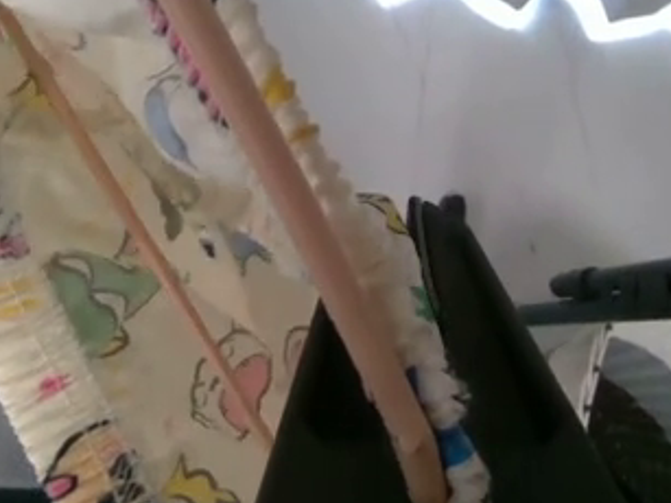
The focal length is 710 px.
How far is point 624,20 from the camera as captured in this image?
1149mm

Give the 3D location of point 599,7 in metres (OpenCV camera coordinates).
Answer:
(0.433, -0.400, 1.134)

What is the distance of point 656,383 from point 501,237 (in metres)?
0.35

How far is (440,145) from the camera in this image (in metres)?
1.10

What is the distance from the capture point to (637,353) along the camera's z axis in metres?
0.80

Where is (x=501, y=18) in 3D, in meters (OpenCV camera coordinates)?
(0.267, -0.374, 1.116)

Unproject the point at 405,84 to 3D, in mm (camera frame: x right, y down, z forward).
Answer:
(109, -260, 1088)

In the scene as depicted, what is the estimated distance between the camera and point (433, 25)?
109.6 cm

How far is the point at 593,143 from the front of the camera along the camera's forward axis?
1143 mm

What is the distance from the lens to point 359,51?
1073 millimetres

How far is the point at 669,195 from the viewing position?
1.15 metres

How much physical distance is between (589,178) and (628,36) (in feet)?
0.82

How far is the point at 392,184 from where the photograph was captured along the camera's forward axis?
1086mm

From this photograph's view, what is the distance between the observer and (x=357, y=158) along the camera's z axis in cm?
107.5
